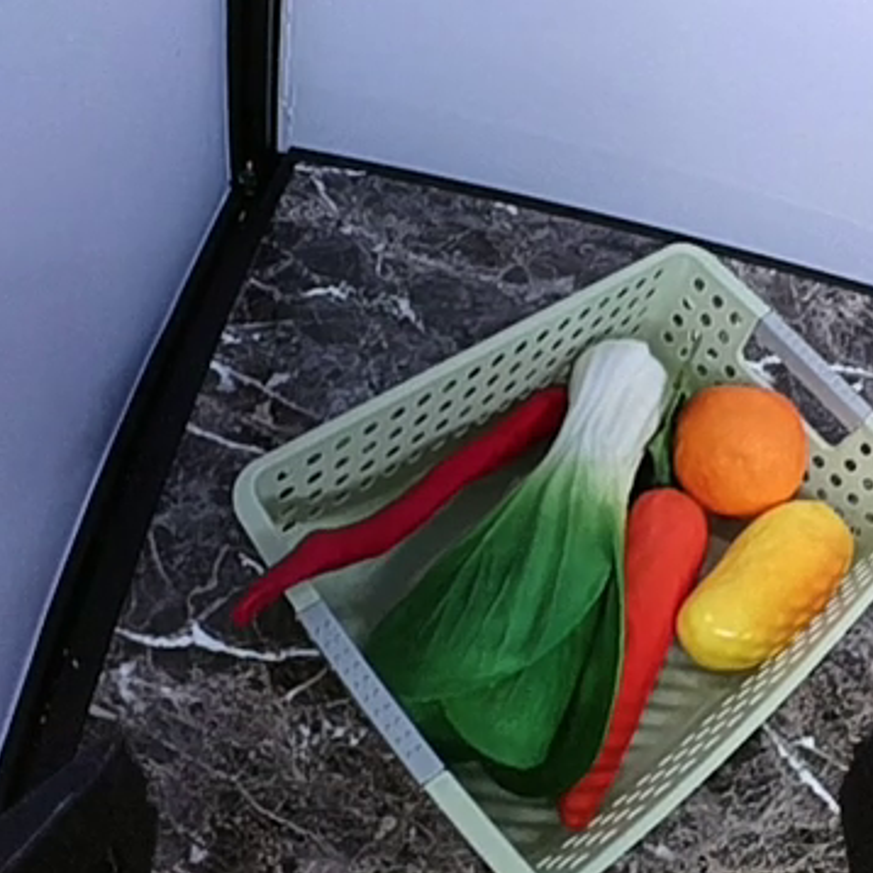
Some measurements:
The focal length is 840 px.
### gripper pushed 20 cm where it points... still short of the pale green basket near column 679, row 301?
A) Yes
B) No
A) Yes

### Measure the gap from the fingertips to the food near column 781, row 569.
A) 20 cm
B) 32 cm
B) 32 cm

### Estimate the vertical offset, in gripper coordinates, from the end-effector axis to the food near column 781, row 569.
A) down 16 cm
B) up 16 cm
A) down 16 cm

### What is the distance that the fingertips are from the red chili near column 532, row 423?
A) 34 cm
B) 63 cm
A) 34 cm

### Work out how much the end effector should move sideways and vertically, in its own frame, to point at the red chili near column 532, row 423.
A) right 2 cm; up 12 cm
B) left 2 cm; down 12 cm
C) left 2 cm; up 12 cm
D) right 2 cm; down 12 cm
D) right 2 cm; down 12 cm

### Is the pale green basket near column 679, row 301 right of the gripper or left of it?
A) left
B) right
B) right

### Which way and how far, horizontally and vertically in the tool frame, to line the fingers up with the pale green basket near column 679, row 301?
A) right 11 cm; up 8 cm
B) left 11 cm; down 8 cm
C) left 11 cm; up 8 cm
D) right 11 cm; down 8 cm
D) right 11 cm; down 8 cm

